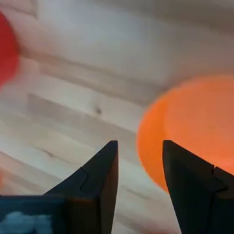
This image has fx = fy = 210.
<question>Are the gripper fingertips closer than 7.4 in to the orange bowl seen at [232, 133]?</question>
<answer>yep</answer>
